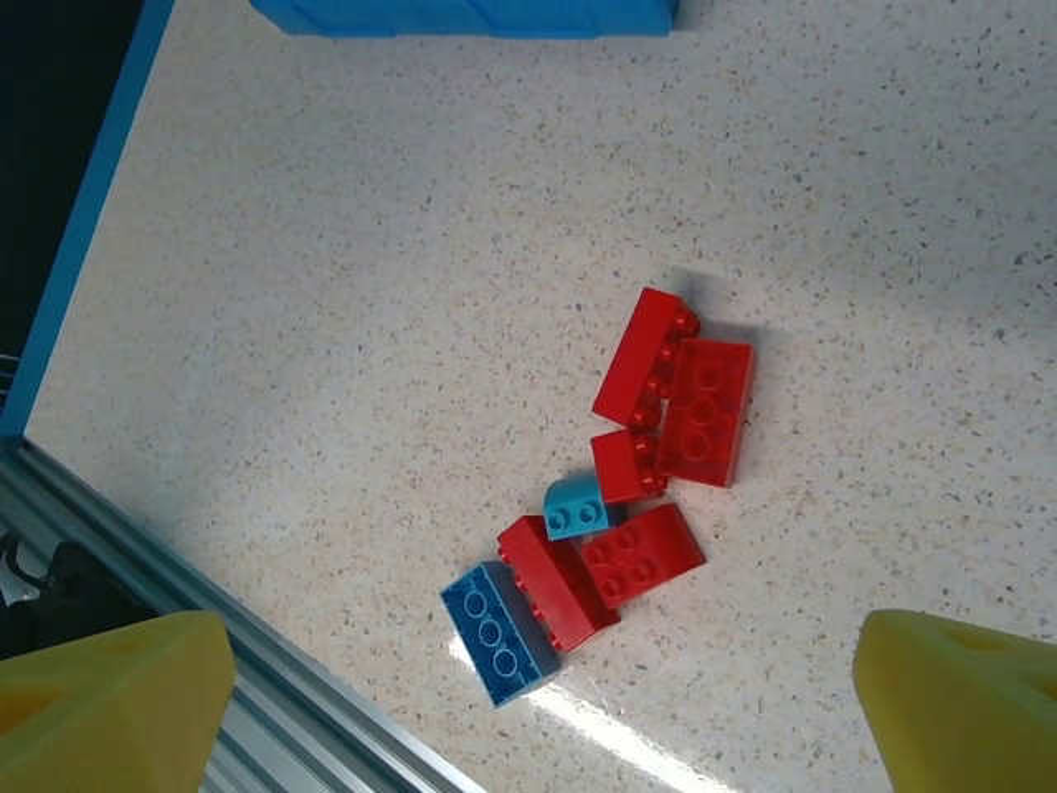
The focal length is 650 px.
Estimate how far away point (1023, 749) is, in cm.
6.3
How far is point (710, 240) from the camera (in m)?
0.322
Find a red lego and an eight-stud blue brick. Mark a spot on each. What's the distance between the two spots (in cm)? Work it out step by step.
Red lego: pixel (663, 321), depth ≈ 29.4 cm
Eight-stud blue brick: pixel (504, 640), depth ≈ 31.9 cm
Difference in the image plane ≈ 17.1 cm
Depth difference = 31.9 − 29.4 = 2.5 cm
Total distance = √(difference in the image plane² + depth difference²) = √(17.1² + 2.5²) = 17.3 cm
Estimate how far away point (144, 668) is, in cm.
7.4
